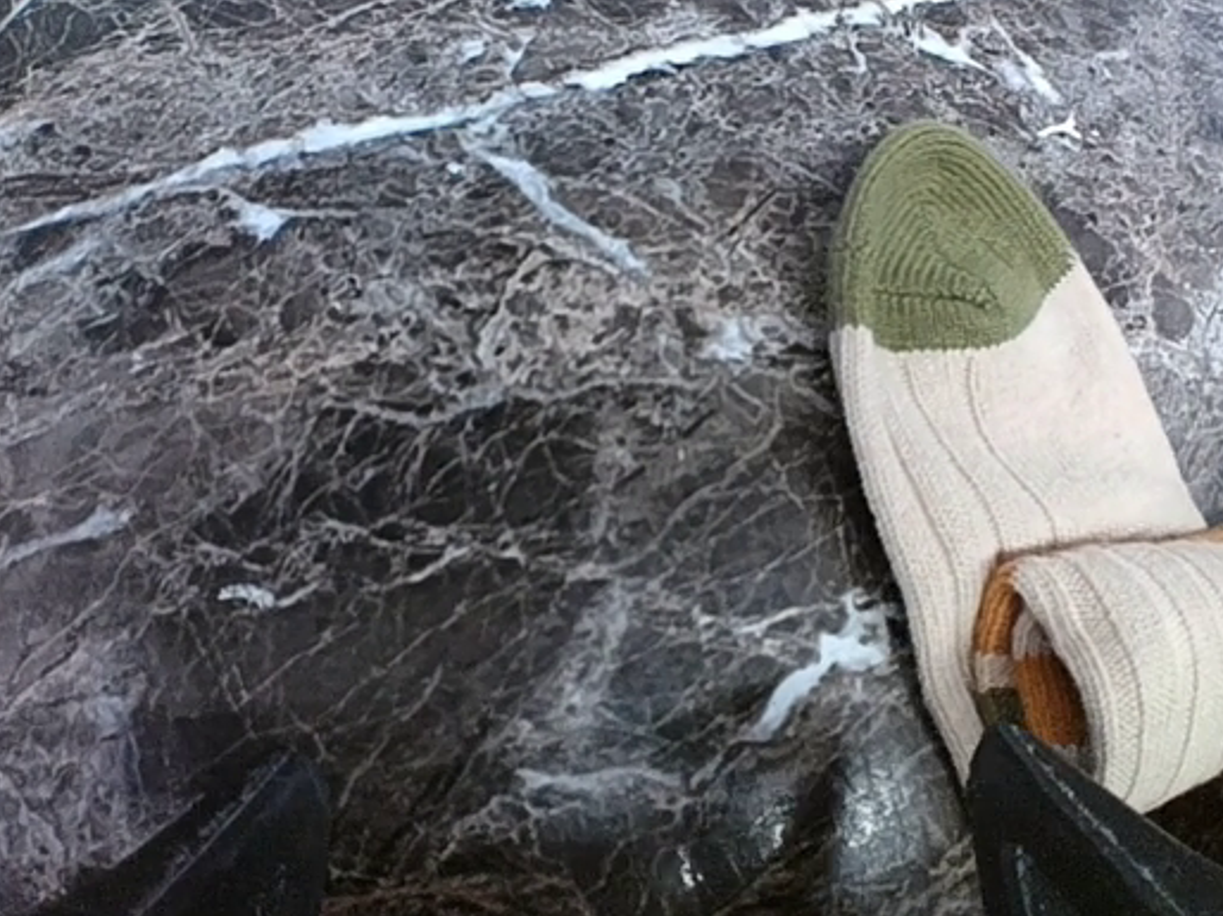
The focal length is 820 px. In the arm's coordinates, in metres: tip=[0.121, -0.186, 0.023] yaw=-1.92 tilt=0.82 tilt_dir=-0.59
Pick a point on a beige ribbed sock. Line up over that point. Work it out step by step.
Beige ribbed sock: at (1002, 429)
Spot straight below the gripper: (621, 779)
Gap right in the image ~ 0.067 m
Gap up in the image ~ 0.054 m
Image right, in the arm's axes = (cos(yaw), sin(yaw)) = (cos(-1.92), sin(-1.92)) = (-0.342, -0.940)
Image up, in the arm's axes = (-sin(yaw), cos(yaw)) = (0.940, -0.342)
Move = gap right * image right + gap up * image up = 0.067 * (-0.342, -0.940) + 0.054 * (0.940, -0.342) = (0.028, -0.081) m
Target = tip + move = (0.121, -0.186) + (0.028, -0.081) = (0.149, -0.267) m
Distance to move = sqrt(0.028**2 + (-0.081)**2) = 0.086 m
Lined up before moving (within 0.02 m)? 0.086 >= 0.02, so no
